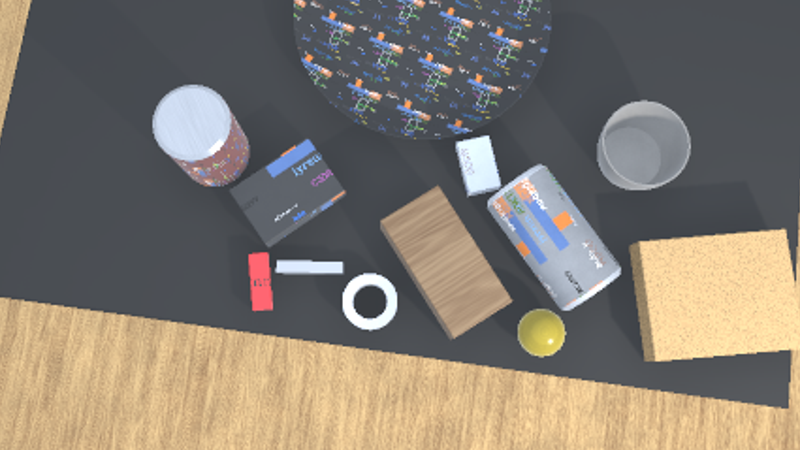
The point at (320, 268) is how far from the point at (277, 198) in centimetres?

7.6

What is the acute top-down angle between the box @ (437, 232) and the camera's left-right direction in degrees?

58

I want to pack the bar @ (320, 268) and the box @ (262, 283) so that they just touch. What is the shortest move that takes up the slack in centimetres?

0.7

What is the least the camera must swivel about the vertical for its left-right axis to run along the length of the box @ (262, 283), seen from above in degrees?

84

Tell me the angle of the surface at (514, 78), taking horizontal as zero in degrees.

30

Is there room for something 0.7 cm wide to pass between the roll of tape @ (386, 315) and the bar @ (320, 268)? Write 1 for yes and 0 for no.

1

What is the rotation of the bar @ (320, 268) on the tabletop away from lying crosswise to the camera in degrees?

1

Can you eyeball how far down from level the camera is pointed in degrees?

82

